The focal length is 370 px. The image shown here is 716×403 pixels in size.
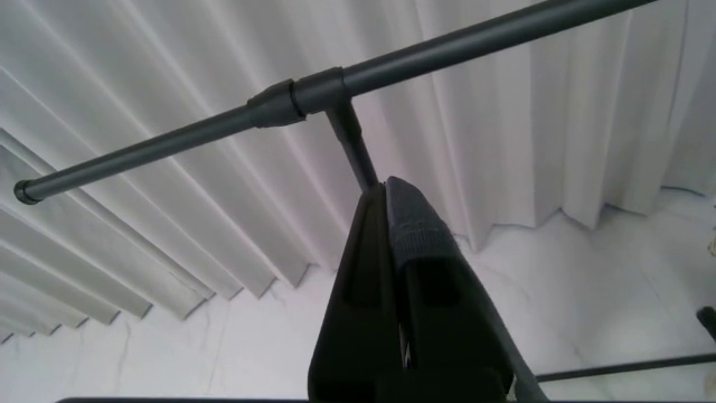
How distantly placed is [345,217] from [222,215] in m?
0.418

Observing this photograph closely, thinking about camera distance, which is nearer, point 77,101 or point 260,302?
point 77,101

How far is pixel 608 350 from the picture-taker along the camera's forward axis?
107.9 centimetres

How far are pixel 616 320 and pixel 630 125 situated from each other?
595 millimetres

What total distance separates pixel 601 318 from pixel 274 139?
1.154 m

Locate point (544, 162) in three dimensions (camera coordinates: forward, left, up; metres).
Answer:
(1.181, -0.611, 0.128)

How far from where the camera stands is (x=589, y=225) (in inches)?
52.06

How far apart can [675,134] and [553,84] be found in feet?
1.345

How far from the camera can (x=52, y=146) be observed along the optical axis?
1030 millimetres

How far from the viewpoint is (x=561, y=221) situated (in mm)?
1391

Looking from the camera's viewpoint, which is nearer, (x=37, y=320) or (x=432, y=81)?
(x=432, y=81)

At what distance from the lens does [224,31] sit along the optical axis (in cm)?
85.5

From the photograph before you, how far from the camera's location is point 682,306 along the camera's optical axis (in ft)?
3.581

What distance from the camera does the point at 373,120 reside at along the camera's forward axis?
1.070 metres

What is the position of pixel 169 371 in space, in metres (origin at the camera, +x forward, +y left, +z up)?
(1.525, 0.783, -0.710)

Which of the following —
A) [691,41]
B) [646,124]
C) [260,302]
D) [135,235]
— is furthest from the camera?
[260,302]

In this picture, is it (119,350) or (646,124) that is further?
(119,350)

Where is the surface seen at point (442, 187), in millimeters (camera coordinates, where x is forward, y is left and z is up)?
(1288, -305, 52)

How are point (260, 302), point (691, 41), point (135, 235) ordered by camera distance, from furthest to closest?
point (260, 302)
point (135, 235)
point (691, 41)

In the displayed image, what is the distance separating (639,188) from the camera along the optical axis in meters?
1.232

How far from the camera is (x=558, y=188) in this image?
51.45 inches

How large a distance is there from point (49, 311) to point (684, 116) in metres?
2.631

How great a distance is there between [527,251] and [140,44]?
4.515 ft
